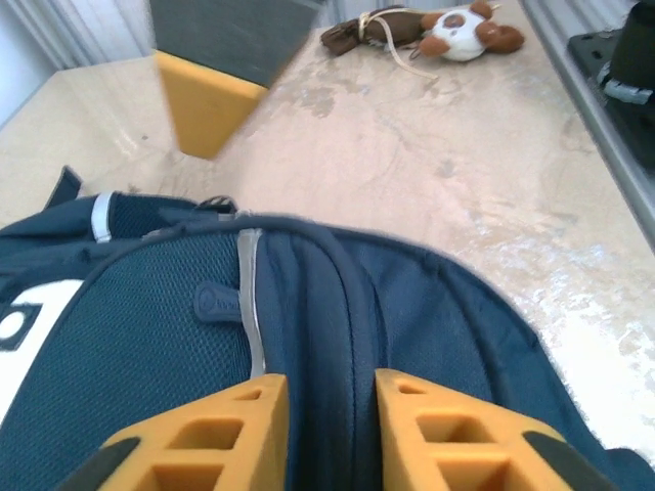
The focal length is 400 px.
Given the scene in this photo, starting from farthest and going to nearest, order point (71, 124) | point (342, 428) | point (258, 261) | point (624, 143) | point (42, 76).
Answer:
1. point (42, 76)
2. point (71, 124)
3. point (624, 143)
4. point (258, 261)
5. point (342, 428)

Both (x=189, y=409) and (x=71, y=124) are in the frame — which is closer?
(x=189, y=409)

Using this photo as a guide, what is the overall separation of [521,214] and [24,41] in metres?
0.82

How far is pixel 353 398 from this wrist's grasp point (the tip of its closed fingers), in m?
0.007

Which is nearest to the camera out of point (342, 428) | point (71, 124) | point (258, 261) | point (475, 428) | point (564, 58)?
point (475, 428)

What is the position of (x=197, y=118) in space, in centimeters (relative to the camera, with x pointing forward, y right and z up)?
(13.9, -4.4, 4.4)

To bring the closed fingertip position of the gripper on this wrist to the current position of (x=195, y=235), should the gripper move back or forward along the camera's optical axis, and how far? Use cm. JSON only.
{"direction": "forward", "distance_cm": 6.2}

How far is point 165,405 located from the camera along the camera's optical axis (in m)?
0.13

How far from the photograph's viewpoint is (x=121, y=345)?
0.482ft

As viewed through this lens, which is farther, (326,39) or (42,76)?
(42,76)

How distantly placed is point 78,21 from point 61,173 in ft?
1.28

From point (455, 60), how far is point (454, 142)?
0.14 meters

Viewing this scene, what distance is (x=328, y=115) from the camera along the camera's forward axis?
422 millimetres

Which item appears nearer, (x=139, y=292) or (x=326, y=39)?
(x=139, y=292)

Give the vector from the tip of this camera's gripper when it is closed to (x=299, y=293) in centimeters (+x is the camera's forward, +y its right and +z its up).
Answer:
(2.5, -0.8, 1.9)

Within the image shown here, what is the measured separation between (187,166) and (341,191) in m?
0.17

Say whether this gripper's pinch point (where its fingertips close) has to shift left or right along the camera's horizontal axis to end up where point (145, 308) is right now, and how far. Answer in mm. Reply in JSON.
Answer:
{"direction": "left", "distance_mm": 68}

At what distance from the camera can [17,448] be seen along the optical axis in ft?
0.45

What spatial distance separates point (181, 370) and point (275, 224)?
0.197 feet

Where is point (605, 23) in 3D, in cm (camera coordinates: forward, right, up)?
(43.0, 30.7, 23.9)

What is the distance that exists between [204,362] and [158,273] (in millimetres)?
42

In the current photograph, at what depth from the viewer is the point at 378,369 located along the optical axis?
8.9 centimetres

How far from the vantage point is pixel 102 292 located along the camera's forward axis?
16.2 cm

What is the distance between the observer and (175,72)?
0.12 m

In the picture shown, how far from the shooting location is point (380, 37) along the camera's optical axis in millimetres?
467

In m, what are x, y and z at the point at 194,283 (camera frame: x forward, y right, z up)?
(0.148, -0.047, -0.015)

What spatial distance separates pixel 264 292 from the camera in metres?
0.12
